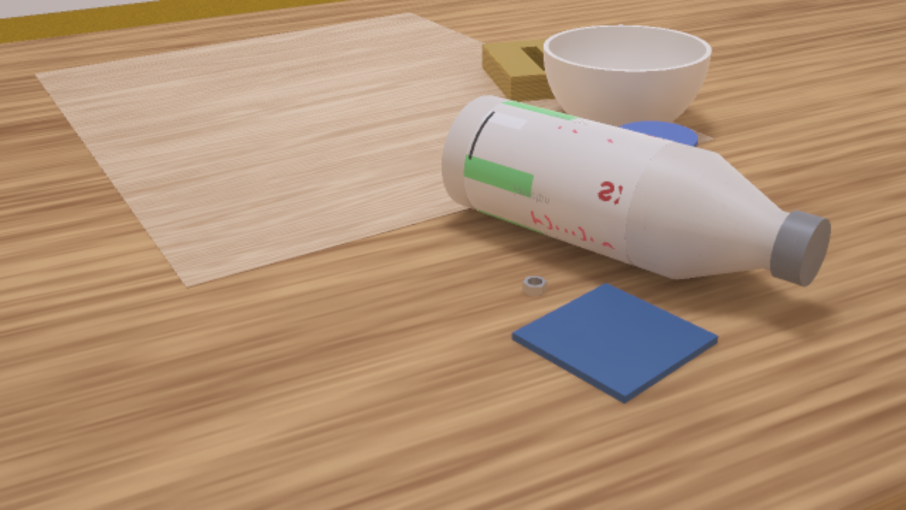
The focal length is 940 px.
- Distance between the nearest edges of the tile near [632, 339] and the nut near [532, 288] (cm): 1.6
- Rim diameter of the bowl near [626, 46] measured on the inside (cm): 9.8
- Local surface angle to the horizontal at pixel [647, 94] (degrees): 78
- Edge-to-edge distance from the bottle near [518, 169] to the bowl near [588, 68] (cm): 6.9
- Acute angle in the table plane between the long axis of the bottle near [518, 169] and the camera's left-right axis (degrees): 41
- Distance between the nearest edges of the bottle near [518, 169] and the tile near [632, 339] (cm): 1.4
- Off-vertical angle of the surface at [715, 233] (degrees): 14
